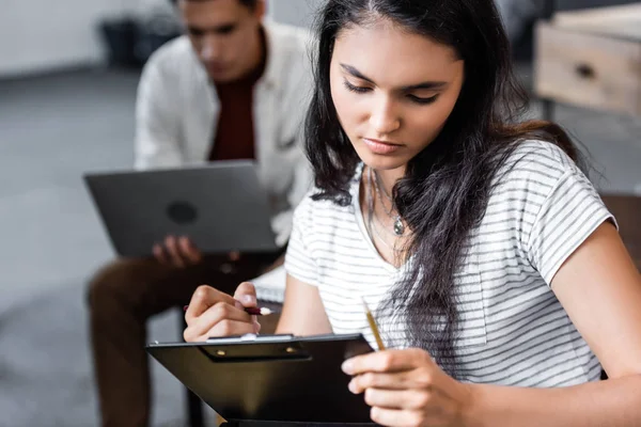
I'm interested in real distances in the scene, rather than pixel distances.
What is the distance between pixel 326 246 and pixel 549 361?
283 mm

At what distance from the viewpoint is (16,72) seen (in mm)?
6023

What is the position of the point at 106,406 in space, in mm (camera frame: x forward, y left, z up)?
(2010, 459, -413)

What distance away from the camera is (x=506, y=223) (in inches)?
37.9

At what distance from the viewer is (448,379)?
0.78m

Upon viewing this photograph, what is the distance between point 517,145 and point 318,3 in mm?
264

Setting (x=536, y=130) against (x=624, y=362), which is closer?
(x=624, y=362)

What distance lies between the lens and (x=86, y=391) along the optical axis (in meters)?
2.40

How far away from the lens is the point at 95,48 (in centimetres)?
627

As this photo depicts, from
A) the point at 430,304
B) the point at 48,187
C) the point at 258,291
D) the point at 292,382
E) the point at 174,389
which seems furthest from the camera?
the point at 48,187

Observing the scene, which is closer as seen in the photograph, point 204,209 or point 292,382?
point 292,382

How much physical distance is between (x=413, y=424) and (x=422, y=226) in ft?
0.99

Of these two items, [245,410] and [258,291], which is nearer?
[245,410]

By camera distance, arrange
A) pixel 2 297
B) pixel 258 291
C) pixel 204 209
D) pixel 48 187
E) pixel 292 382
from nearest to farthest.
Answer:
pixel 292 382 < pixel 258 291 < pixel 204 209 < pixel 2 297 < pixel 48 187

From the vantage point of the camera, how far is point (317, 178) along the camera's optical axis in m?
1.15

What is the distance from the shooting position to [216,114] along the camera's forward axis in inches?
84.0

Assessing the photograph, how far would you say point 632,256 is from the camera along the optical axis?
4.45ft

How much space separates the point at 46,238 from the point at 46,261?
23 centimetres

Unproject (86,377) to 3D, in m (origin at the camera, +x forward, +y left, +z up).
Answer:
(2.47, 0.62, -0.43)

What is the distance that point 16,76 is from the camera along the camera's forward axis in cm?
598

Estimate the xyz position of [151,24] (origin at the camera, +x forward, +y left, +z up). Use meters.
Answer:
(5.81, 1.05, 1.17)

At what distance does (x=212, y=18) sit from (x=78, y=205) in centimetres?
198

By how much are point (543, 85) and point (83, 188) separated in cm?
221
